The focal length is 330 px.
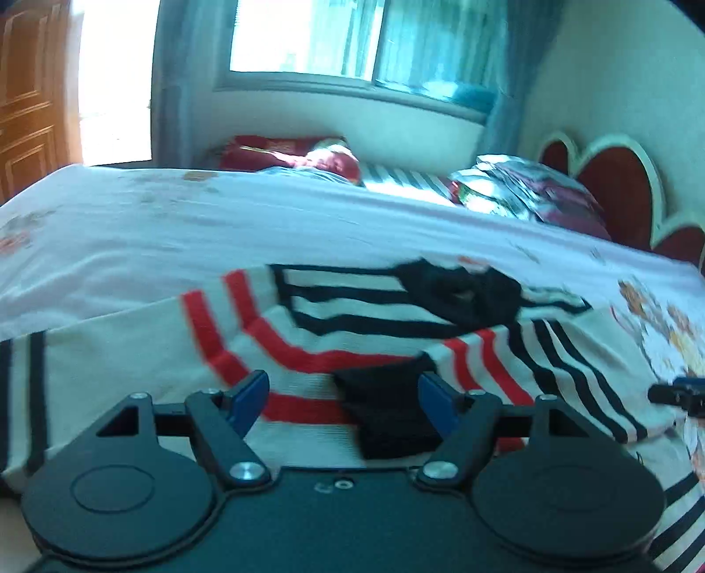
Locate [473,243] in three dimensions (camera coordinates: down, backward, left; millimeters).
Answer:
(-80, -447, -185)

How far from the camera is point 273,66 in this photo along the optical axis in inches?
62.87

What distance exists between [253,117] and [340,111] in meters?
0.50

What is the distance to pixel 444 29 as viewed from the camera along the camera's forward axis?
4.684 feet

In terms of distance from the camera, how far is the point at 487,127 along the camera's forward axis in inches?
66.86

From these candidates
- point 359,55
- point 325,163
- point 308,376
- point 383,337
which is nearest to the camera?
point 308,376

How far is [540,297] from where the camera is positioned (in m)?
0.36

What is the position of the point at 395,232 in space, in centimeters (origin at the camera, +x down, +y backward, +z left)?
(-8.8, -42.8, -6.7)

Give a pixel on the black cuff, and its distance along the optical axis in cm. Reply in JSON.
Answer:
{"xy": [392, 410], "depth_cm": 20.0}

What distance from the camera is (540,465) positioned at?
0.06m

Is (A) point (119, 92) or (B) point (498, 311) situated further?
(A) point (119, 92)

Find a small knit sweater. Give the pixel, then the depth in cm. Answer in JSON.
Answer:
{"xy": [353, 326], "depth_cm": 26.7}

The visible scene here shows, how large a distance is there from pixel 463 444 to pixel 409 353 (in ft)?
0.62

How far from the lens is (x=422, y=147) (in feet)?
5.89

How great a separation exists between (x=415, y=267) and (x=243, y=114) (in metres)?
1.74

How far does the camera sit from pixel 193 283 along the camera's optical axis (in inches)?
11.11

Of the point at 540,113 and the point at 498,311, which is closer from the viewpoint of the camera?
the point at 498,311

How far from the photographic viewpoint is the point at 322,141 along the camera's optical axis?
5.326 feet

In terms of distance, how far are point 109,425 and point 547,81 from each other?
238.3 centimetres
